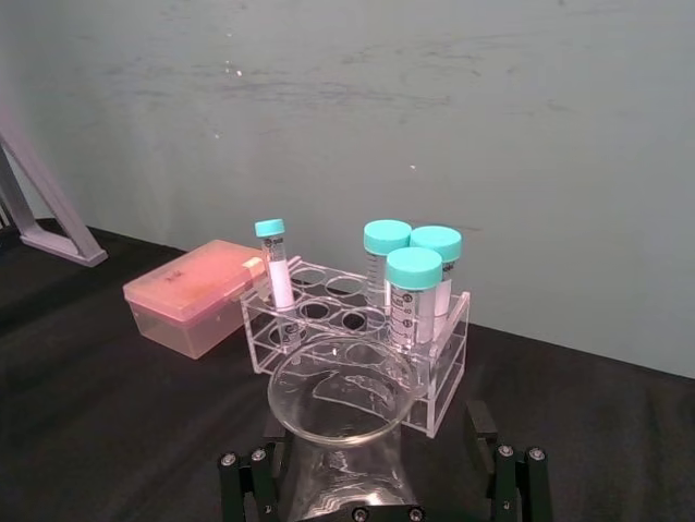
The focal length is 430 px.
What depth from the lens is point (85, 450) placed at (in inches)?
11.69

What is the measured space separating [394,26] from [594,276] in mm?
448

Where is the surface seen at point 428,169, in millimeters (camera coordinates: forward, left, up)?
(657, -124, 140)

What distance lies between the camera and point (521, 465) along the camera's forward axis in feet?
0.420

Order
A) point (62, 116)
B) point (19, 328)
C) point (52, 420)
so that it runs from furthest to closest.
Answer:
point (62, 116), point (19, 328), point (52, 420)

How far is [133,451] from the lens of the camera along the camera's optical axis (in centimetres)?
29.4

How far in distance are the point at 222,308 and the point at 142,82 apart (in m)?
0.700

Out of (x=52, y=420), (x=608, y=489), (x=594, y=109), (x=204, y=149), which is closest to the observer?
(x=608, y=489)

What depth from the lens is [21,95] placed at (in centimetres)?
109.2

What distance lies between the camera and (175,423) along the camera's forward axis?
0.315 m

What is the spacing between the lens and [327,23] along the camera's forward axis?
0.630m

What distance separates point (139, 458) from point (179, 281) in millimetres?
155

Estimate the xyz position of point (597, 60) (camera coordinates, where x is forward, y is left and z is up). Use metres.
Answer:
(0.498, -0.292, 0.235)

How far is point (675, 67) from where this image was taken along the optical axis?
1.537 feet

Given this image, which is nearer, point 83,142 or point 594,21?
point 594,21

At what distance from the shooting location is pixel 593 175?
0.553 meters

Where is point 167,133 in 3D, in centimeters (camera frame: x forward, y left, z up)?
(89.9, 38.0, 26.9)

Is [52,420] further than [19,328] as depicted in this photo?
No

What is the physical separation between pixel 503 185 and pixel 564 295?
0.632 feet

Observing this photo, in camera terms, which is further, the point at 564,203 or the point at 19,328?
the point at 564,203

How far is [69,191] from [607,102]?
4.231 ft

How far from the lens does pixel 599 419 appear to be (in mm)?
299

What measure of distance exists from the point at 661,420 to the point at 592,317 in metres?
0.373
